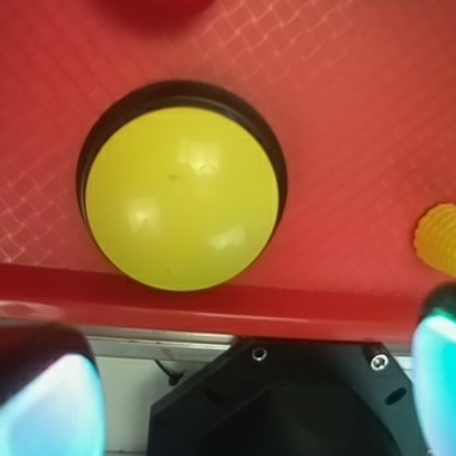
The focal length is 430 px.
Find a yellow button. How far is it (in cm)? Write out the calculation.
Position in the image: (183, 190)
Opposite edges: (115, 131), (248, 264)
Apparent size = sqrt((248 - 115)^2 + (264 - 131)^2) = 188 px
Actual size: about 6.8 cm
Depth = focal length * actual size / apparent size = 430 * 6.8 / 188 = 15.6 cm
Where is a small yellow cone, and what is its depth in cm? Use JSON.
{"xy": [452, 241], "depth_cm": 18.2}
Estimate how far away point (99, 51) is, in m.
0.163
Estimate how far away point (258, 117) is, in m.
0.167
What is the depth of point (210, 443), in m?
0.188
